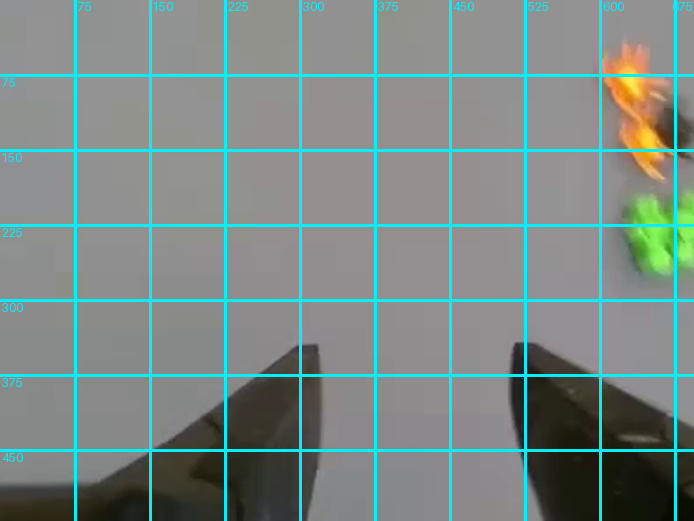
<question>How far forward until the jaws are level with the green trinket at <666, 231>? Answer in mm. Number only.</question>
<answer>165</answer>
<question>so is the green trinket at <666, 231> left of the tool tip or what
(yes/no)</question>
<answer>no</answer>
